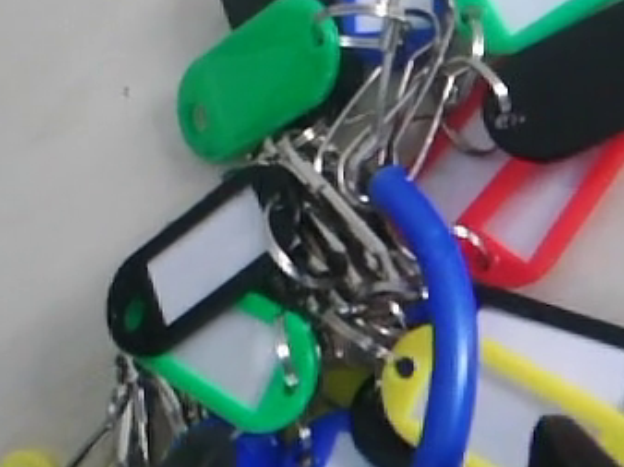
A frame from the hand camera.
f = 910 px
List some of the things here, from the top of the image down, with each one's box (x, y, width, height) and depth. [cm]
1. black key tag: [107, 166, 185, 190], 16.1 cm
2. green key tag: [140, 293, 181, 141], 15.6 cm
3. yellow key tag: [319, 365, 52, 43], 16.1 cm

